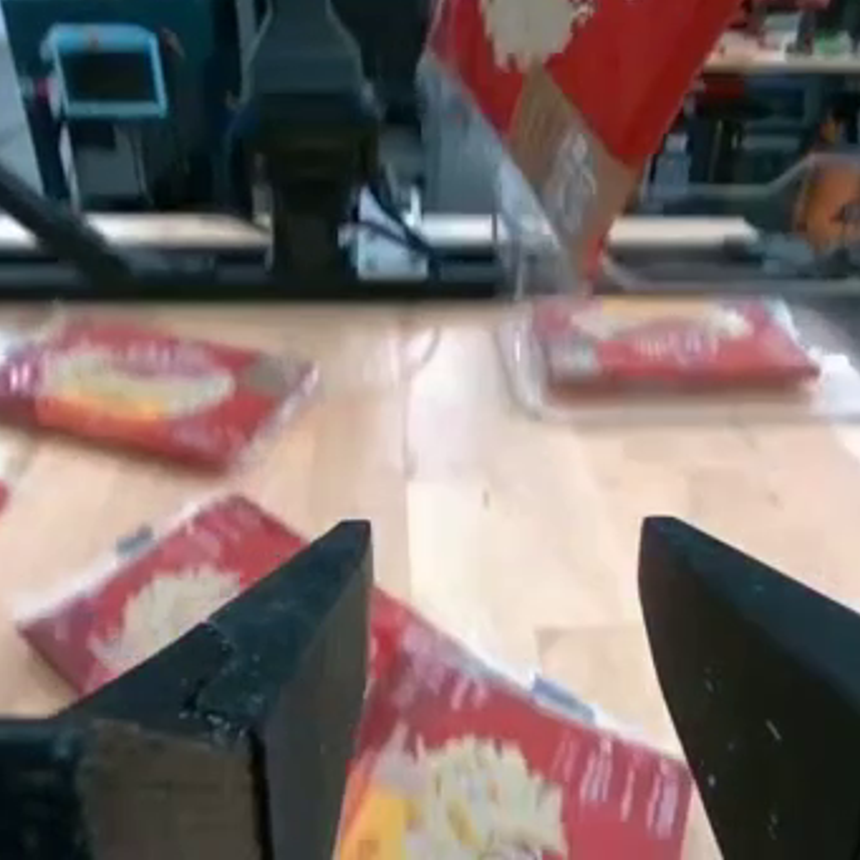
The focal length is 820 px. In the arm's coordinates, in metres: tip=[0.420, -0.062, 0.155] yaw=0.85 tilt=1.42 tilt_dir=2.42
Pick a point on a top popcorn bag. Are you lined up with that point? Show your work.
Top popcorn bag: pixel (576, 31)
Going straight down, the gripper lands: below the picture
Offset right in the picture ~ 0.020 m
Offset up in the picture ~ 0.101 m
Picture right, in the arm's axes = (cos(yaw), sin(yaw)) = (cos(0.85), sin(0.85)) = (0.660, 0.751)
Picture up, in the arm's axes = (-sin(yaw), cos(yaw)) = (-0.751, 0.660)
Move = offset right * picture right + offset up * picture up = 0.020 * (0.660, 0.751) + 0.101 * (-0.751, 0.660) = (-0.063, 0.082) m
Target = tip + move = (0.420, -0.062) + (-0.063, 0.082) = (0.357, 0.020) m
Length of the move = sqrt((-0.063)**2 + 0.082**2) = 0.103 m
Lined up (within 0.02 m)? 0.103 >= 0.02, so no
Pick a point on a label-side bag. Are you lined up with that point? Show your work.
Label-side bag: pixel (177, 397)
Going straight down, the gripper lands: below the picture
Offset right in the picture ~ -0.142 m
Offset up in the picture ~ 0.293 m
Picture right, in the arm's axes = (cos(yaw), sin(yaw)) = (cos(0.85), sin(0.85)) = (0.660, 0.751)
Picture up, in the arm's axes = (-sin(yaw), cos(yaw)) = (-0.751, 0.660)
Move = offset right * picture right + offset up * picture up = -0.142 * (0.660, 0.751) + 0.293 * (-0.751, 0.660) = (-0.314, 0.087) m
Target = tip + move = (0.420, -0.062) + (-0.314, 0.087) = (0.106, 0.025) m
Length of the move = sqrt((-0.314)**2 + 0.087**2) = 0.326 m
Lined up (within 0.02 m)? 0.326 >= 0.02, so no
